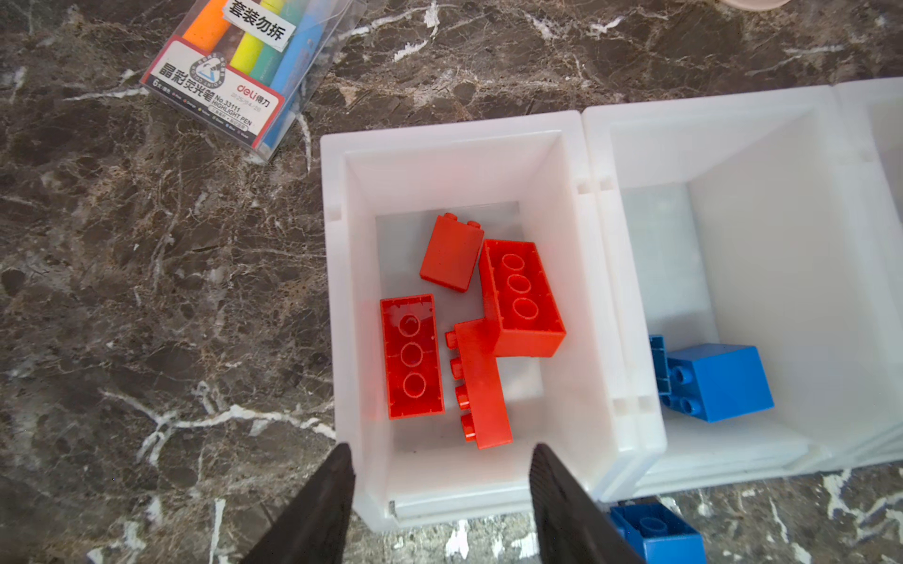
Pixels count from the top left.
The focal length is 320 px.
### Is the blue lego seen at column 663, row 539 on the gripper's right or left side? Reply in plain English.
Hmm, right.

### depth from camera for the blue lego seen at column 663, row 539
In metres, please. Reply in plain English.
The blue lego seen at column 663, row 539 sits about 0.167 m away.

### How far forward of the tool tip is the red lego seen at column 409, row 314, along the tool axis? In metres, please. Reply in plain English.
Estimated 0.098 m.

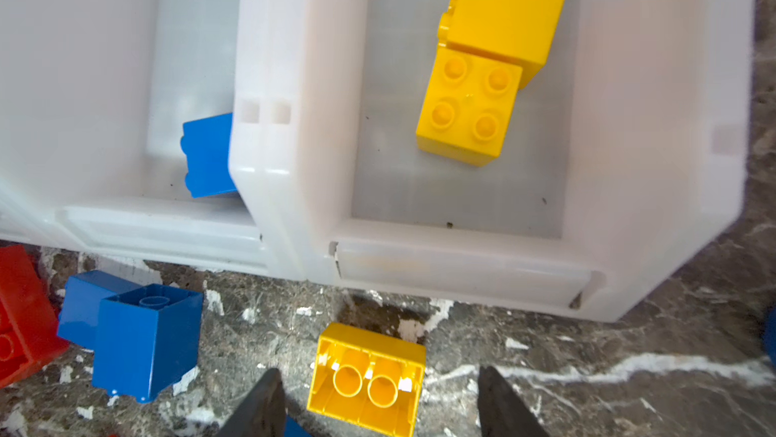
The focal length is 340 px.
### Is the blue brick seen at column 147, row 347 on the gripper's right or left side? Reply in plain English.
Hmm, left.

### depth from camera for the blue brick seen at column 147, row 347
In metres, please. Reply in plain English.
The blue brick seen at column 147, row 347 sits about 0.155 m away.

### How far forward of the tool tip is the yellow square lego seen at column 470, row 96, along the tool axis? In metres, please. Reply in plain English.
Estimated 0.064 m.

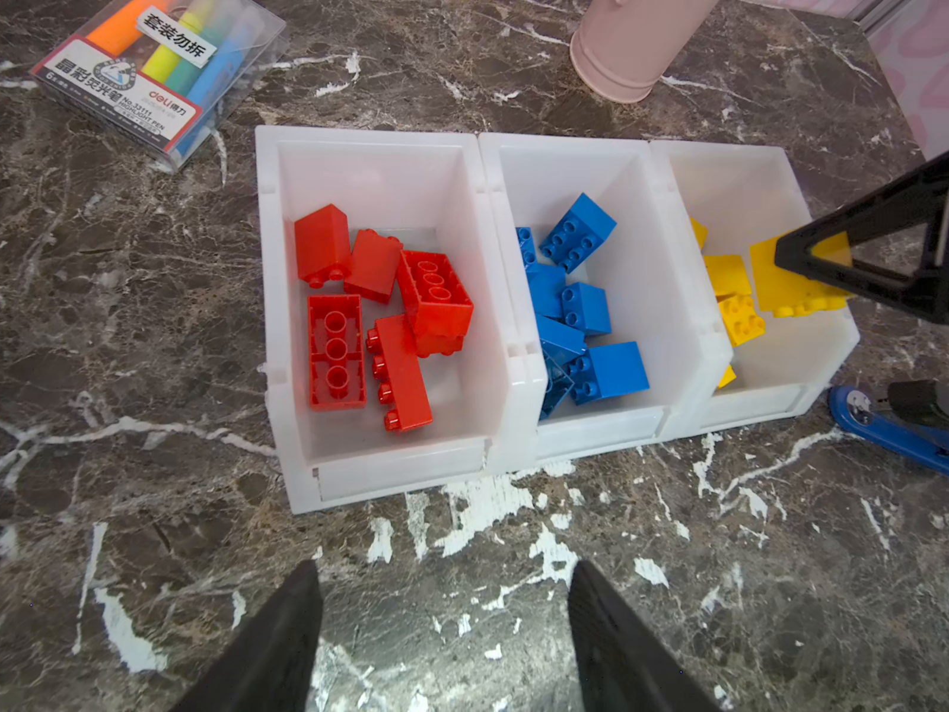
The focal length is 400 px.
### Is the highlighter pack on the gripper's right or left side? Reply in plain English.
Hmm, left.

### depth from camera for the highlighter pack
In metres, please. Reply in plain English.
The highlighter pack sits about 0.268 m away.

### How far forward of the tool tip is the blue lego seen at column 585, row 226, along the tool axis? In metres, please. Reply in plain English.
Estimated 0.218 m.

